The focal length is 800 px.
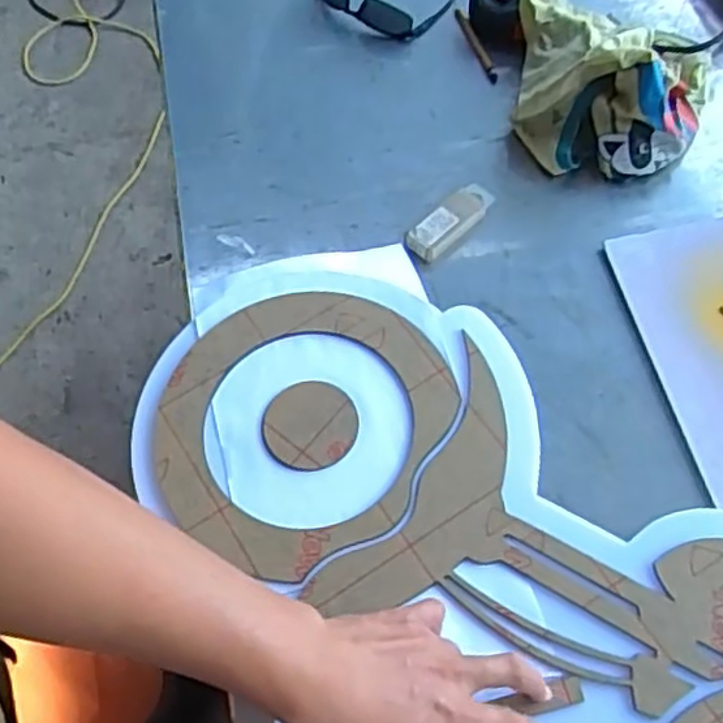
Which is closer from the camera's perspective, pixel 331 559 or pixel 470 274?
pixel 331 559

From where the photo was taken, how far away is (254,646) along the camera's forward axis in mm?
385

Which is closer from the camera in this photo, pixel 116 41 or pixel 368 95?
pixel 368 95

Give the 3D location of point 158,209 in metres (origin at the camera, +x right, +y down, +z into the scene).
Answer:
(-0.447, -0.335, 1.754)

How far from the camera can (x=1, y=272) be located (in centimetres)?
170.8

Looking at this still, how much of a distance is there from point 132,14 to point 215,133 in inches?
58.60

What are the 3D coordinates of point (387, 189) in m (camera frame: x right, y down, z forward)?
(0.026, -0.171, 0.797)

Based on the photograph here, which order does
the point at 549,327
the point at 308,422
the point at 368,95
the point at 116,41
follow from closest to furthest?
1. the point at 308,422
2. the point at 549,327
3. the point at 368,95
4. the point at 116,41

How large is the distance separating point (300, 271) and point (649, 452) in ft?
1.076

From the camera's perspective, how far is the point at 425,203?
773 millimetres

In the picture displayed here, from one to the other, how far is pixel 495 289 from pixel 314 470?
26.0cm

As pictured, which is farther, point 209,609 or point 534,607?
point 534,607

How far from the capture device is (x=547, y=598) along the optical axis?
1.808 feet

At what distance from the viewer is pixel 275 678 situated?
39.0 centimetres

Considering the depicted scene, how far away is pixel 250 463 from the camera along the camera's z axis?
0.604m

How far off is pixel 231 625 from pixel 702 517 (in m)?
0.357

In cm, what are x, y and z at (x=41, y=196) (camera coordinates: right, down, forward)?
(-71.0, -36.6, 176.4)

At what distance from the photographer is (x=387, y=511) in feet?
1.908

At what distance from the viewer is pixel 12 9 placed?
2.058m

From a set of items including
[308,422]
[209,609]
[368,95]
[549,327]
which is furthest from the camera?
[368,95]

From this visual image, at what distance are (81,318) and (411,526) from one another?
49.41 inches

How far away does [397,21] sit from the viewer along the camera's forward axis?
2.921ft

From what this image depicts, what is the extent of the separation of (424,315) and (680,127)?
1.169 ft
